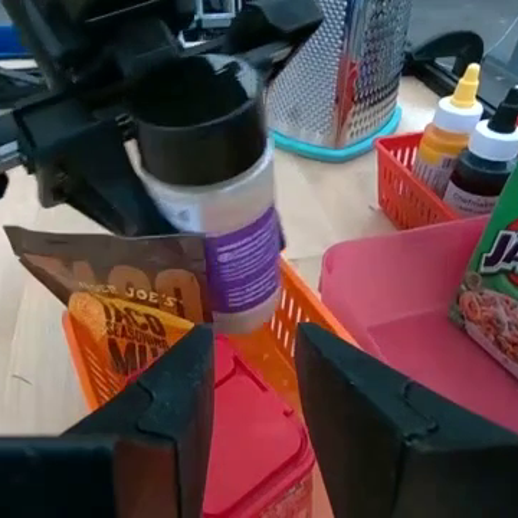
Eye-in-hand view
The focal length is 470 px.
### Does the spice jar @ 209,203 have to shift right to be in line with the gripper, which stays put? Write 1 for yes and 0 for no.
1

### For the brown taco-mix packet @ 127,308 to come in line with the fixed gripper, does it have to move right? Write 1 for yes and 0 for no.
1

### relative to the brown taco-mix packet @ 127,308, is the red box @ 249,419 left or right in the picture?
Right

### As seen in the frame, should the red box @ 249,419 be carried up or down to reach the spice jar @ 209,203?
Up

### Image-space vertical direction needed to move the spice jar @ 209,203 onto the brown taco-mix packet @ 127,308: up or down?
Down

